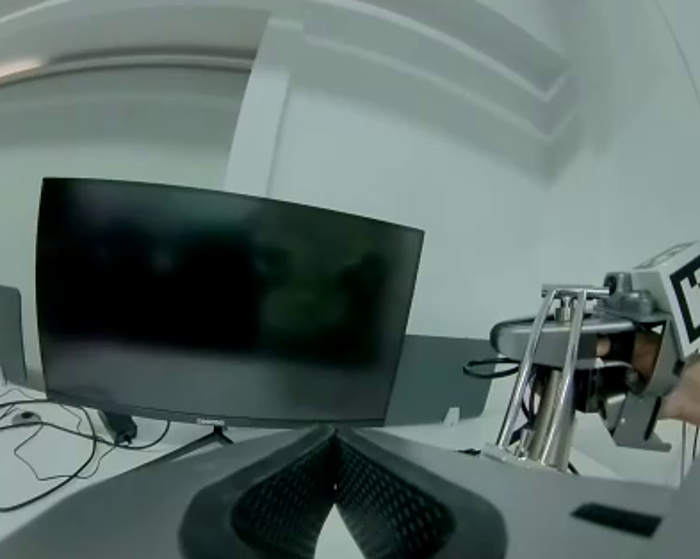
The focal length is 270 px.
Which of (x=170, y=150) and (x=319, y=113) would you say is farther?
(x=170, y=150)

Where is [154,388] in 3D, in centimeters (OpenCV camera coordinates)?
(-29.7, 16.3, 32.9)

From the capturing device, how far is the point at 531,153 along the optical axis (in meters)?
0.79

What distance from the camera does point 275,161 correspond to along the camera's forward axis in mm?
580

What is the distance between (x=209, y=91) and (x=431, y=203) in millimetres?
747

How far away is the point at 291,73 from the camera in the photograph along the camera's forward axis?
575 mm

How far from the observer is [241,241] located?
34.9 centimetres

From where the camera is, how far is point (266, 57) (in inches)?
21.41

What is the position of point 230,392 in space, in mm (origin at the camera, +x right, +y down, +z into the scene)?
(-182, 172, 366)

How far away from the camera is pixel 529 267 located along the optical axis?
2.619ft

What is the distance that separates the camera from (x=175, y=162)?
26.50 inches

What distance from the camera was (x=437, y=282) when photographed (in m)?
0.70

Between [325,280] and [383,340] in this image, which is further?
[383,340]

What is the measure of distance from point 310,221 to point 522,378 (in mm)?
316

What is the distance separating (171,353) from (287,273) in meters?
0.21

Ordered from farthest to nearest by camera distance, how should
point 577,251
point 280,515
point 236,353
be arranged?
point 577,251, point 236,353, point 280,515

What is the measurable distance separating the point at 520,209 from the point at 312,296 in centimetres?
76.1

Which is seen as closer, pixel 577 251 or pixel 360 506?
pixel 360 506

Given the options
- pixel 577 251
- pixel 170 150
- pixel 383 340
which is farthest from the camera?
pixel 577 251

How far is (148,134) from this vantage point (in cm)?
64.5

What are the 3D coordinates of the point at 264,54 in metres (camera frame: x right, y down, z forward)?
(-0.201, -0.560, 0.542)

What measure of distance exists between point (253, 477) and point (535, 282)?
3.246 feet

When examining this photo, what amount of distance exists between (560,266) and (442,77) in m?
0.70
